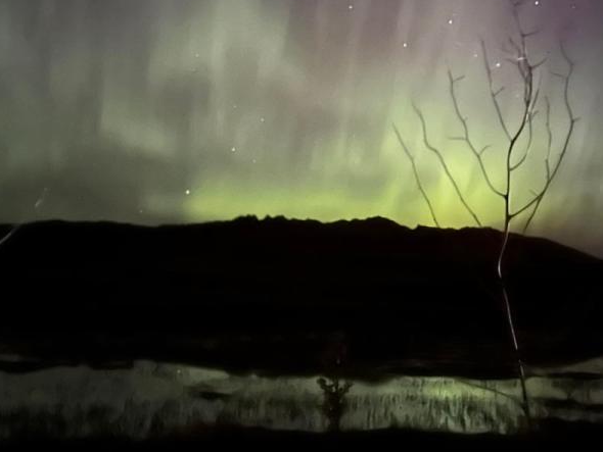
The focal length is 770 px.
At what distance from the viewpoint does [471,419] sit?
8.20 meters

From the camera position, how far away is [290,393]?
29.3 feet

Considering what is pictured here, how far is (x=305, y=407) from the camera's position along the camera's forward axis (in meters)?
8.42

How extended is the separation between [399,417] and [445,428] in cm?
53

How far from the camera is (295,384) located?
939cm

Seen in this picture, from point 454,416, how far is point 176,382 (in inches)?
135

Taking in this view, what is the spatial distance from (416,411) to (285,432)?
173cm

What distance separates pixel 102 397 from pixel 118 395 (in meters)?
0.20

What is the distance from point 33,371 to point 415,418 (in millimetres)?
4774

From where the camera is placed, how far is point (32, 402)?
26.9 ft

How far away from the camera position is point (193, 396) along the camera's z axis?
345 inches

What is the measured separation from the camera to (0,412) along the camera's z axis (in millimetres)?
7744

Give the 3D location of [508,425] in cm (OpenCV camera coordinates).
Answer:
(221, 214, 800)

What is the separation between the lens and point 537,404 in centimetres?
904

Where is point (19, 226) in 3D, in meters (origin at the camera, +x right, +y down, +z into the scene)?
(-3.08, 0.01, 8.70)

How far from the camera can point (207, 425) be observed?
302 inches

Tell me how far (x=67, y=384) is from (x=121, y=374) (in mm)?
703

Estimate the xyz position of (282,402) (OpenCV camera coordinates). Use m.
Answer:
(-0.21, 1.98, 8.57)
